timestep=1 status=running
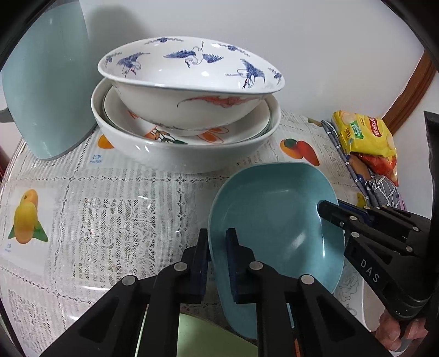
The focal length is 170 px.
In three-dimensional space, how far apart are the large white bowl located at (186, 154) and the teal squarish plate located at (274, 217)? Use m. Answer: That's roughly 0.099m.
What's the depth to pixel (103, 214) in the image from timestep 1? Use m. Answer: Depth: 0.126m.
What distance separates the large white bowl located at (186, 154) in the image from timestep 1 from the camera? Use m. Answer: Looks like 0.102m.
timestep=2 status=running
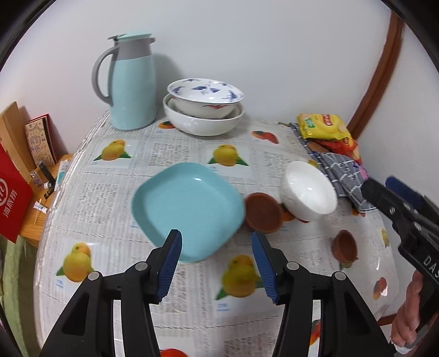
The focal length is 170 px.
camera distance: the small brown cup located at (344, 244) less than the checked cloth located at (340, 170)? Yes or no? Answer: Yes.
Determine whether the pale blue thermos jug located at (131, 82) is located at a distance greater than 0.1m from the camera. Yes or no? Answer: Yes.
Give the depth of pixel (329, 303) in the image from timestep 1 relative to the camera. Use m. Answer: About 0.048m from the camera.
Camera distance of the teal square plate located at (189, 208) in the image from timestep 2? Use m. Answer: Somewhere near 0.251m.
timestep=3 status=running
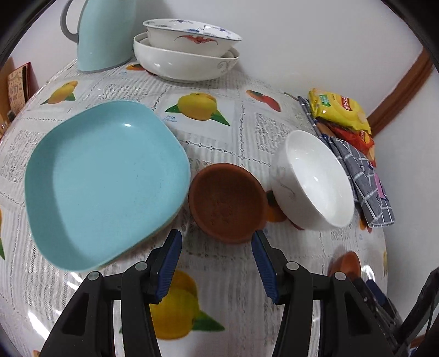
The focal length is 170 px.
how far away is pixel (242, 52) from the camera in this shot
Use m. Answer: Around 0.306m.
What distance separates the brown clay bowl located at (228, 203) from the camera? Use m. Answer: The depth is 0.145m.
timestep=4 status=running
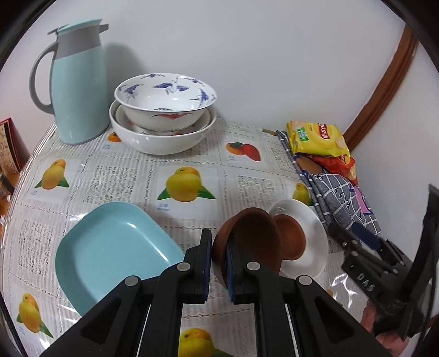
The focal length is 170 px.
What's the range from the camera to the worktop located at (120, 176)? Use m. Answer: It's roughly 0.233m from the lens.
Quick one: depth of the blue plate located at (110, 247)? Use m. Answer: Approximately 0.162m.
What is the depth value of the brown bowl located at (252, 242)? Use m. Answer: I'd estimate 0.138m.
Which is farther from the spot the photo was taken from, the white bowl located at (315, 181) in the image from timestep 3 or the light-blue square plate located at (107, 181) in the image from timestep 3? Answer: The more distant is the white bowl.
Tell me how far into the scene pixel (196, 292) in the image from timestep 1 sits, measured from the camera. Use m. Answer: Depth: 0.065m.
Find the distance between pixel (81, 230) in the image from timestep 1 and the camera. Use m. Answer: Its depth is about 0.112m.
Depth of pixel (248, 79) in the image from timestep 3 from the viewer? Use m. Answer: 0.333m, roughly.
